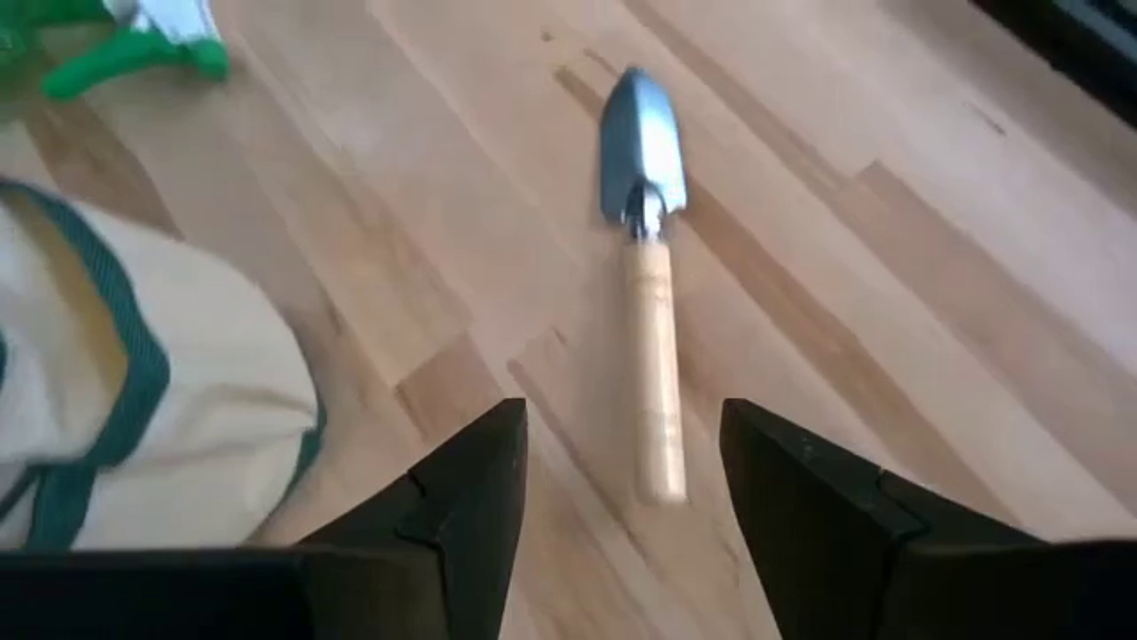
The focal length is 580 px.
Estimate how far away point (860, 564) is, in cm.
6.3
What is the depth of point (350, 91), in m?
0.269
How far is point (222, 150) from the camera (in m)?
0.275
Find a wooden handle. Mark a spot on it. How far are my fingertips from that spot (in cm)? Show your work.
Where the fingertips would meet: at (634, 416), depth ≈ 10.9 cm
Wooden handle: at (649, 256), depth ≈ 21.2 cm
Forward = object depth - fingertip depth = 21.2 - 10.9 = 10.3 cm
Right of the fingertips ≈ 1.5 cm
Down from the fingertips ≈ -4.1 cm
Distance = sqrt(forward^2 + right^2 + down^2) = sqrt(10.3^2 + 1.5^2 + (-4.1)^2) = 11.2 cm
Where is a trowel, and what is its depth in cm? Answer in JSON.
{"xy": [642, 159], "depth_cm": 23.0}
